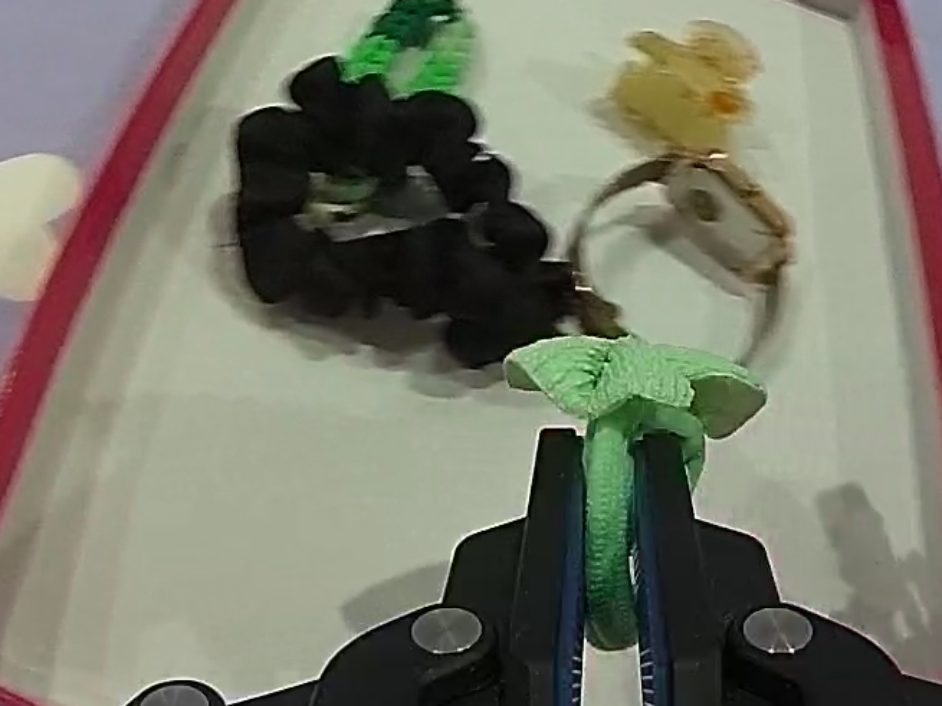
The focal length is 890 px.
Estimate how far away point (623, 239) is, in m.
0.24
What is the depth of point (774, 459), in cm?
21.2
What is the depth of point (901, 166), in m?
0.27
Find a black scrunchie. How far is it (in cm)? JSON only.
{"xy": [481, 271], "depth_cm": 18.9}
